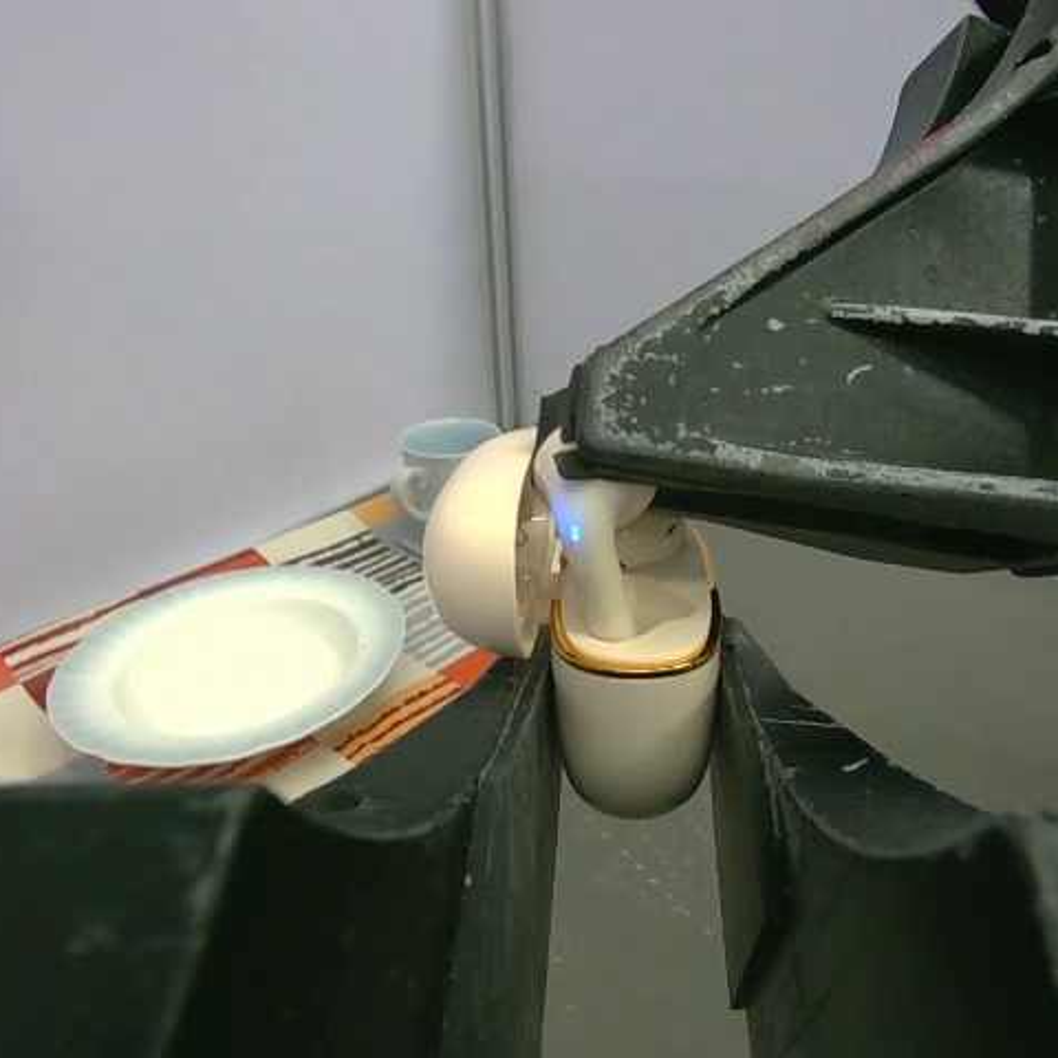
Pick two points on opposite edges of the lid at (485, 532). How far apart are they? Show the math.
Real size ≈ 2.7 cm
Opposite edges: (469, 456), (512, 655)
Size in pixels = √((512 − 469)² + (655 − 456)²) = 204 px
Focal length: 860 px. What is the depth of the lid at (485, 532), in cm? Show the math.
Depth = focal length × real size ÷ size in pixels = 860 × 2.7 ÷ 204 = 11.4 cm
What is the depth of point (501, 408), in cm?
102.6
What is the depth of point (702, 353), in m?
0.103
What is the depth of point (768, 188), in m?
0.775
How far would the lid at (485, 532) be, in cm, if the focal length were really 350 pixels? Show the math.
Depth = focal length × real size ÷ size in pixels = 350 × 2.7 ÷ 204 = 4.6 cm
